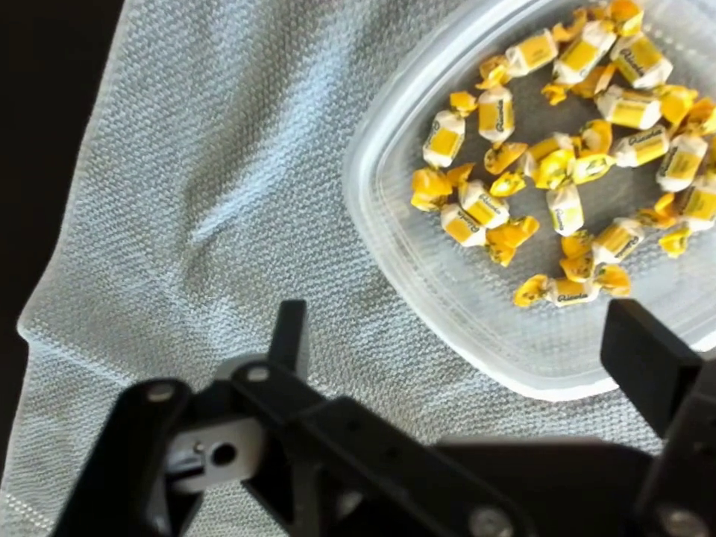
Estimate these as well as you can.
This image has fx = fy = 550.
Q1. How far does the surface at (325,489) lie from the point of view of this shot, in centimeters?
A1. Approximately 9.9cm.

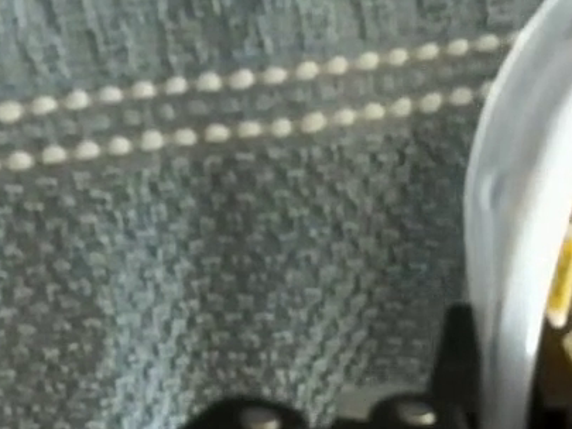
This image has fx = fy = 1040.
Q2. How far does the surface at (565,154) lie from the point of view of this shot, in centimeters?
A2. Approximately 14.3cm.

